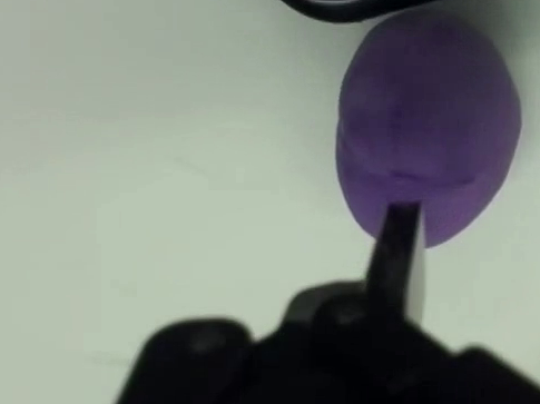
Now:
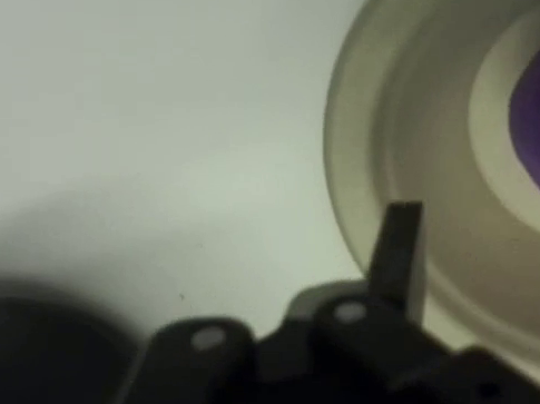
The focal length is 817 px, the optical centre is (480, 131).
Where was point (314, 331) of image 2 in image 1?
on the gripper
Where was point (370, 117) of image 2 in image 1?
out of view
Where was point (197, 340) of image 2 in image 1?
on the gripper
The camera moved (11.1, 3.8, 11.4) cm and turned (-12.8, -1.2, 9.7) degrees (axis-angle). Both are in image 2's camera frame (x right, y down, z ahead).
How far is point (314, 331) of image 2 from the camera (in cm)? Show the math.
Match in image 1: it moves with the camera, so can't triangulate
Depth by eye ≈ 11.2 cm
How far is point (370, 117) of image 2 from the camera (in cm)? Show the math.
Match in image 1: out of view, so can't triangulate
Depth by eye ≈ 21.3 cm
